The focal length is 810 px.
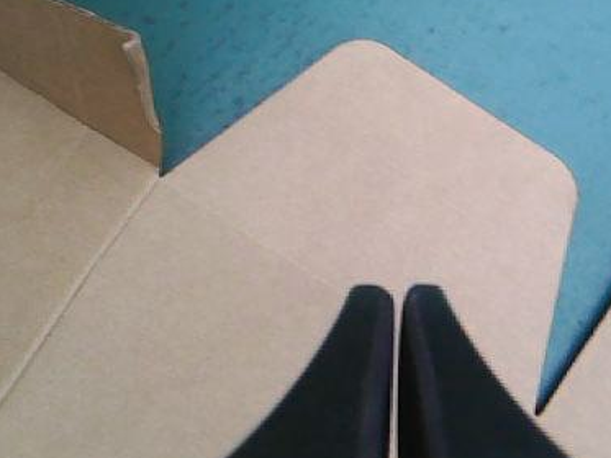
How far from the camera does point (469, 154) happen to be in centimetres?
34.2

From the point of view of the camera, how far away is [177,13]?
1.123ft

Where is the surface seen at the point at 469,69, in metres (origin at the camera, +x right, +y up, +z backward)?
(0.071, 0.069, -0.343)

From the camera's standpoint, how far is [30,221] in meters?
0.340

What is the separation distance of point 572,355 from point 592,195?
6.8 centimetres

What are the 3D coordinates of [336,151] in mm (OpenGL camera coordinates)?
(13, 33, -342)

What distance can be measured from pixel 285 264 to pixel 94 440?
0.322ft

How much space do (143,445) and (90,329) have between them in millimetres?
49

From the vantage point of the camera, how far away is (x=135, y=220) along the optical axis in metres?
0.341

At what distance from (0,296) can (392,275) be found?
155mm

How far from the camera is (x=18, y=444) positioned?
0.337 metres

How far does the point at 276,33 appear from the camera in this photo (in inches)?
13.53

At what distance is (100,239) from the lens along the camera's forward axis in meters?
0.341

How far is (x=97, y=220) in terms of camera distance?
34.1 cm

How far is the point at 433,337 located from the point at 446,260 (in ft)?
0.799

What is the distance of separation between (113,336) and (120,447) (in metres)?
0.042

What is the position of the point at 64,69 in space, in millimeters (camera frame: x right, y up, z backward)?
(-85, 57, -294)

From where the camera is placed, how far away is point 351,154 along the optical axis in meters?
0.342
